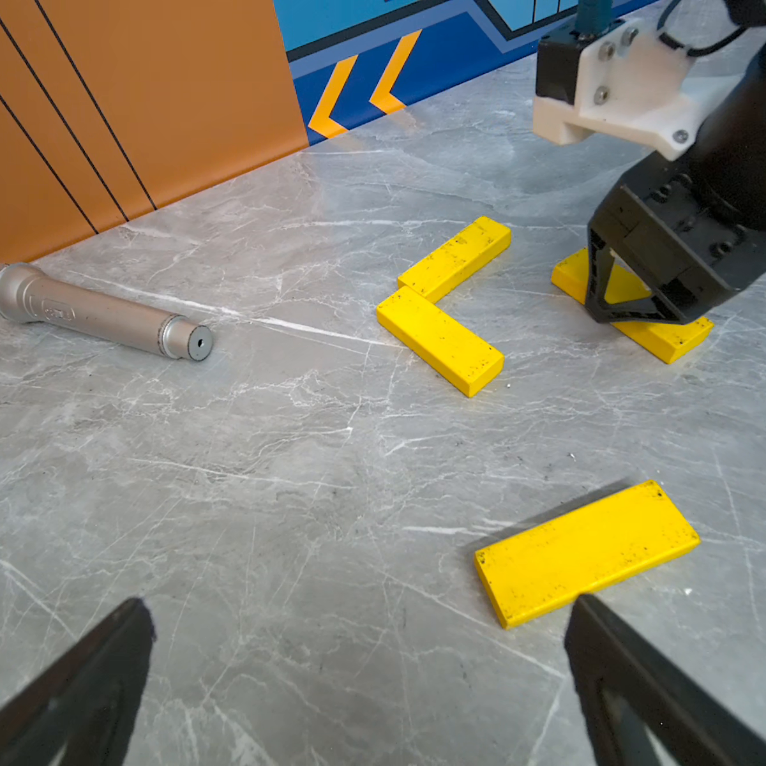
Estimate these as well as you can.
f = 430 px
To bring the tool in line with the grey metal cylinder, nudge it left.
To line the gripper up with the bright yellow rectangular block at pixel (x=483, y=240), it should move 9.1 cm to the right and 2.7 cm up.
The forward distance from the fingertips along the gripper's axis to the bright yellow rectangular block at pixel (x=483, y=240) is 26.7 cm.
